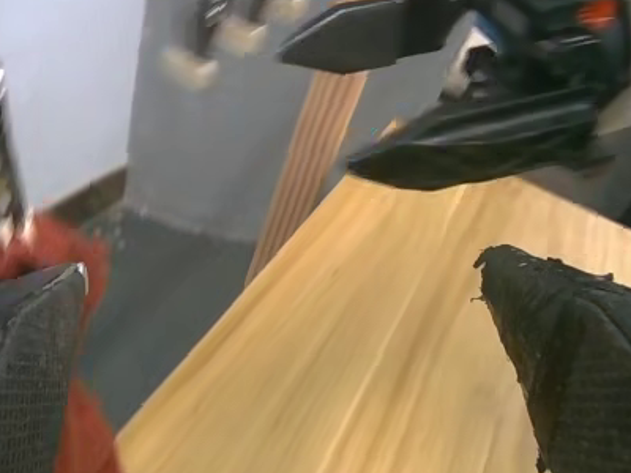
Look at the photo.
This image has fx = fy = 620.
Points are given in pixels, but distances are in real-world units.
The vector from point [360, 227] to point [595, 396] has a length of 425 mm.
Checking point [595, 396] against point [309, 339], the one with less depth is point [595, 396].
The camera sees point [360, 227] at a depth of 503 mm.
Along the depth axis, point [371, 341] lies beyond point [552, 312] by 325 mm.
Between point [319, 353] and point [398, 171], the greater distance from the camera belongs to point [319, 353].
